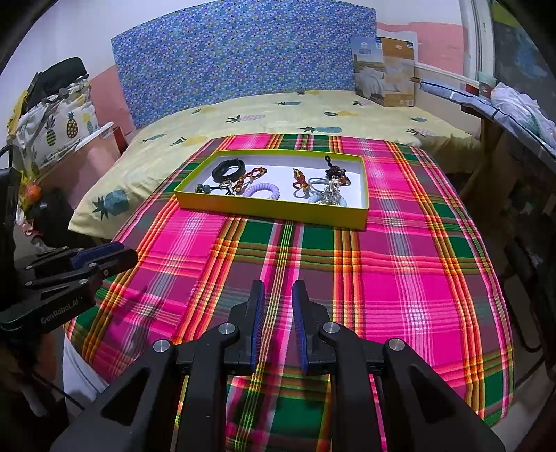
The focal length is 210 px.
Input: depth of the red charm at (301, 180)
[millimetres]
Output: approximately 329mm
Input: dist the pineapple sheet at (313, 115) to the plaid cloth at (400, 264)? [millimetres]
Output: approximately 915mm
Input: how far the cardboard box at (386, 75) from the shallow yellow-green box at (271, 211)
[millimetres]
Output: approximately 1391mm
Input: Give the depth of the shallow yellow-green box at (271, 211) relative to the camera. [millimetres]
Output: approximately 270mm
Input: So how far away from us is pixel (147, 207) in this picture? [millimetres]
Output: approximately 336mm
